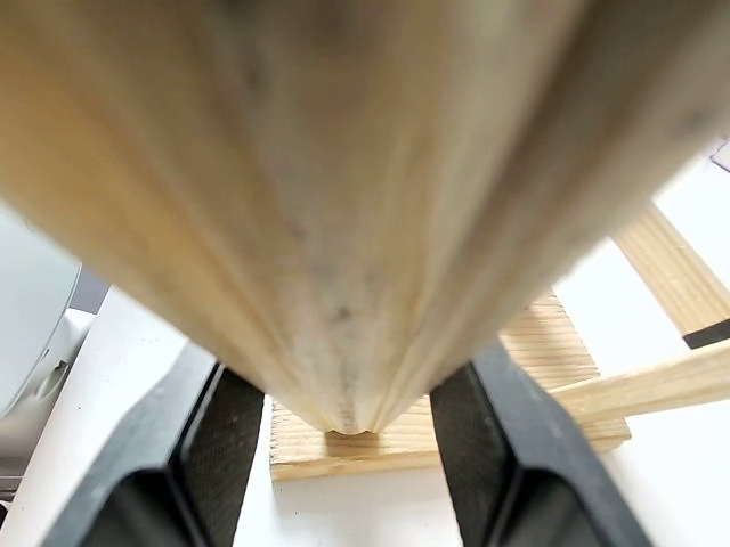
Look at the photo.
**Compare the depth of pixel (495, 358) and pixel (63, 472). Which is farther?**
pixel (63, 472)

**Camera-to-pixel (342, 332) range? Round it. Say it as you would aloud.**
six centimetres

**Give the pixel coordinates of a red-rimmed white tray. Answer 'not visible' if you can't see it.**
not visible

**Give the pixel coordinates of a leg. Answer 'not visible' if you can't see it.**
(343, 194)

